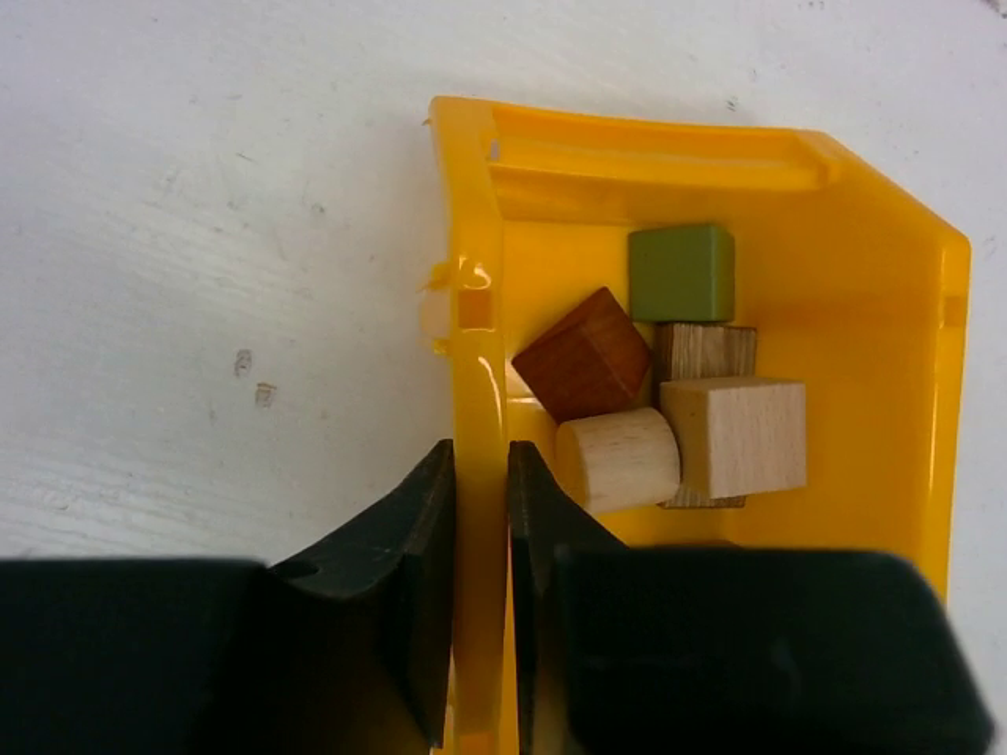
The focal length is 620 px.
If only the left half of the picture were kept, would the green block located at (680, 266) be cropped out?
yes

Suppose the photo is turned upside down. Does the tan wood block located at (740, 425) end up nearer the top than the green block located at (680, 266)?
yes

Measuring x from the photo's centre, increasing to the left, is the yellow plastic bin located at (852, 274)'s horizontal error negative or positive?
negative

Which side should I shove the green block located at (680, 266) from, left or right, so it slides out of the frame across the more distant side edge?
right

